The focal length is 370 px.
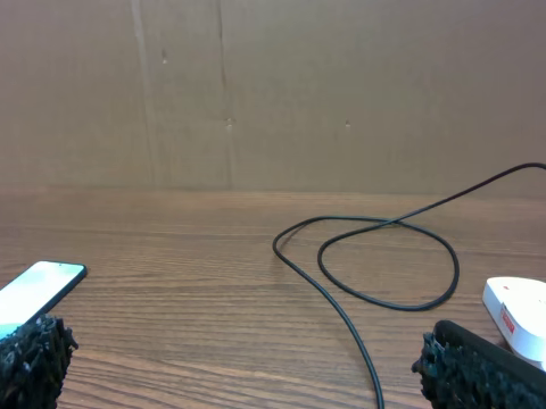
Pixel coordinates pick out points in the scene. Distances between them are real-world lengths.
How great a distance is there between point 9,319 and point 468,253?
509mm

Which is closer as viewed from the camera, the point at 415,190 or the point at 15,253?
the point at 15,253

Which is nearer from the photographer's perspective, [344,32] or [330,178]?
[344,32]

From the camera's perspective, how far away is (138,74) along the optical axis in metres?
0.593

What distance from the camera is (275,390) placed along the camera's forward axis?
28.9 centimetres

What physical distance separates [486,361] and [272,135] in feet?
1.802

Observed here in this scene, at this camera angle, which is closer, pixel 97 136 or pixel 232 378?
pixel 232 378

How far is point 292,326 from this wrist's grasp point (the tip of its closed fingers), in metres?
0.269

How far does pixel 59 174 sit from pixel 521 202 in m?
0.797

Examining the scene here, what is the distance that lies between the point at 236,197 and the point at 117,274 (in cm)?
24.8

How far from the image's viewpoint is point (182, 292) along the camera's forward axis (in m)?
0.399

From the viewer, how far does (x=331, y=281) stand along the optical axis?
0.411 meters

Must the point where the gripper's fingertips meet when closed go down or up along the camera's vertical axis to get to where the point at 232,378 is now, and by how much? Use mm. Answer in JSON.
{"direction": "down", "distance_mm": 108}

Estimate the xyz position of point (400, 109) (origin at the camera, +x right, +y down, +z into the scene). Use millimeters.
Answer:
(191, -142, 561)

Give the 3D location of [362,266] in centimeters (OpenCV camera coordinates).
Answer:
(10.3, 7.2, 43.4)

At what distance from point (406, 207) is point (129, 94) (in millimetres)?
485

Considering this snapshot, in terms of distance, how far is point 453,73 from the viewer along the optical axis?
531mm

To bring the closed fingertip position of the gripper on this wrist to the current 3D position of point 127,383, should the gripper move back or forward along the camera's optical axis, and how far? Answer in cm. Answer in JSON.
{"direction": "forward", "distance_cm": 20.1}

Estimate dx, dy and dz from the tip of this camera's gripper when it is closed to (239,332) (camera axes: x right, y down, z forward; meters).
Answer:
(-0.026, 0.086, 0.251)

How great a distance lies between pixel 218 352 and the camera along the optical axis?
1.061 ft

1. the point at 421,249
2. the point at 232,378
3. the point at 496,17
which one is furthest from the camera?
the point at 496,17

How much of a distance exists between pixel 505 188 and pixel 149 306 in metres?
0.547

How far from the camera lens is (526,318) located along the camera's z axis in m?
0.289

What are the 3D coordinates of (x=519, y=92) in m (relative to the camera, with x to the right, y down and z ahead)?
(0.343, -0.157, 0.530)

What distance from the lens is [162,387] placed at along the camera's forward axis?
292 mm

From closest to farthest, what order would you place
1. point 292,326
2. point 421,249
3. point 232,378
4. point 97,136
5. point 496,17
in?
1. point 232,378
2. point 292,326
3. point 421,249
4. point 496,17
5. point 97,136

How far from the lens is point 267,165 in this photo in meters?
0.625
